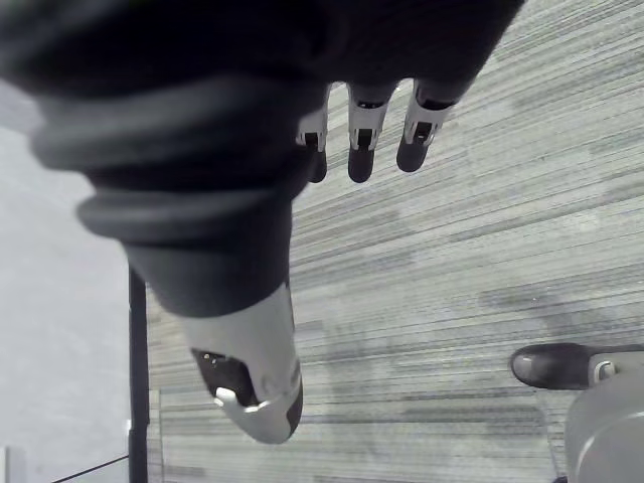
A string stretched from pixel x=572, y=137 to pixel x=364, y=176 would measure 56cm.
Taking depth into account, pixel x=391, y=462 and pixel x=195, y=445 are 54cm apart.
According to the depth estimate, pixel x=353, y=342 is 65cm from the camera.
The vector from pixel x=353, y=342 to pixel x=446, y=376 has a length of 19cm.
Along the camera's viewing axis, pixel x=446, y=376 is 56cm out.
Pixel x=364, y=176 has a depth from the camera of 19cm.
